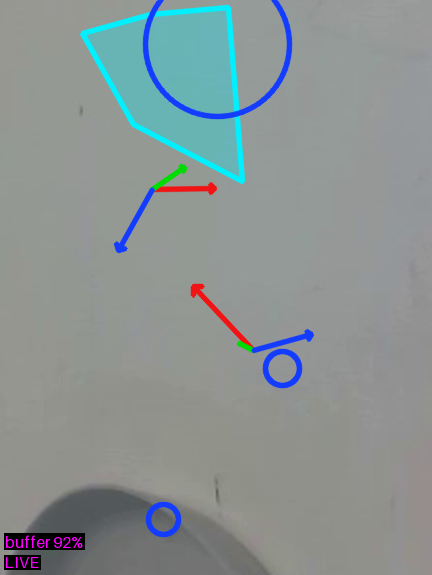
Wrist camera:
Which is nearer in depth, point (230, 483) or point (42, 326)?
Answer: Point (230, 483).
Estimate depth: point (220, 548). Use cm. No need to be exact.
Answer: 35 cm.
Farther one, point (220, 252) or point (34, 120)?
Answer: Point (34, 120).
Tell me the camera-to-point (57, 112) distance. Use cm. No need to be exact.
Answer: 44 cm.
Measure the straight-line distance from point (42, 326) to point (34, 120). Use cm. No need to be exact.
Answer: 8 cm.
